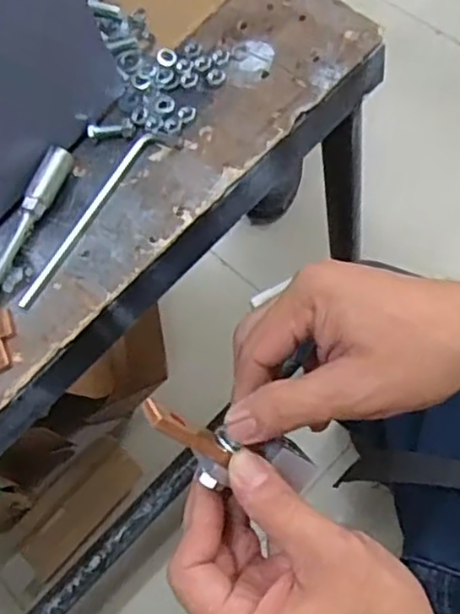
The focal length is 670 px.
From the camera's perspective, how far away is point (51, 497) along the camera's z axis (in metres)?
1.00

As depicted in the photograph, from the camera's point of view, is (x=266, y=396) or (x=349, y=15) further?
(x=349, y=15)

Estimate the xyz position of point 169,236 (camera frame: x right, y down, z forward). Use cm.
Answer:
(-3.7, -4.3, 41.1)

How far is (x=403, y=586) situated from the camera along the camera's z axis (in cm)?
26.8

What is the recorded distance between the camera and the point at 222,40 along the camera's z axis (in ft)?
1.52

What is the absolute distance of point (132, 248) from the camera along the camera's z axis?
1.353ft

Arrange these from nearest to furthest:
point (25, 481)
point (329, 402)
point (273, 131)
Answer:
point (329, 402)
point (273, 131)
point (25, 481)

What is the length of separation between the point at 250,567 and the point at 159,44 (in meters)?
0.35

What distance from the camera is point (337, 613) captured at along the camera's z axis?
0.841 feet

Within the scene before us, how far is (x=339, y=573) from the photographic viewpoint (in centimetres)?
26.3

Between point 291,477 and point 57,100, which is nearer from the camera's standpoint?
point 291,477

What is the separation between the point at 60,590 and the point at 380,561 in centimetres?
56.4

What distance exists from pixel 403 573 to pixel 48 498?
820 millimetres

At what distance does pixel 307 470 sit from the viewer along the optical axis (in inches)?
12.30

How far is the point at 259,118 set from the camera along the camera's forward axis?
1.431 ft

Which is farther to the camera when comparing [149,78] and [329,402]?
[149,78]

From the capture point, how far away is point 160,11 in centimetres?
48.3

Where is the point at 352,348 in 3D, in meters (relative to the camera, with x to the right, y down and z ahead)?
(0.051, 0.017, 0.281)

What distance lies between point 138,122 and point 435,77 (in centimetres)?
89.6

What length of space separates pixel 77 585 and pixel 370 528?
372mm

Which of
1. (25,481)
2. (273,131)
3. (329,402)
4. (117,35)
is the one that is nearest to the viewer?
(329,402)

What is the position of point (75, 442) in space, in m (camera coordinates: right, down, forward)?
(-0.233, 0.204, 1.010)

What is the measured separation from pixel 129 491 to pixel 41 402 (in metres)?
0.65
